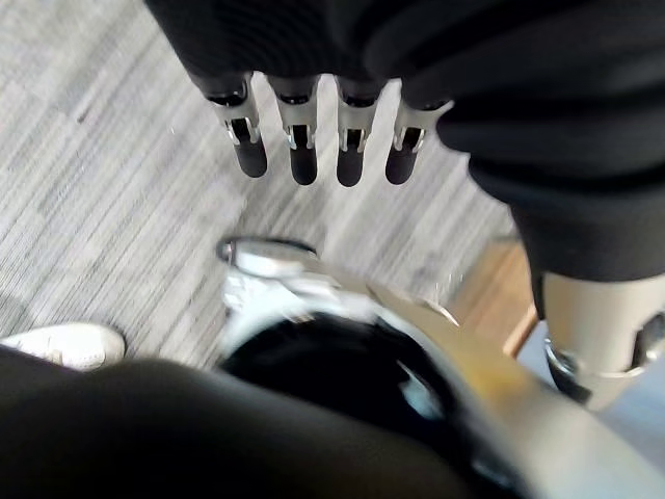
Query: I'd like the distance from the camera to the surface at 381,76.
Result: That's 6.5 cm.
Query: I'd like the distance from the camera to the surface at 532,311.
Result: That's 51.7 cm.
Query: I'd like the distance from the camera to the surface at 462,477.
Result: That's 7.9 cm.
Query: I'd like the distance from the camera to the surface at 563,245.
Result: That's 6.1 cm.
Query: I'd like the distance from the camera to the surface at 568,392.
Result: That's 10.2 cm.
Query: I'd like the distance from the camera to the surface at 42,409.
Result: That's 7.2 cm.
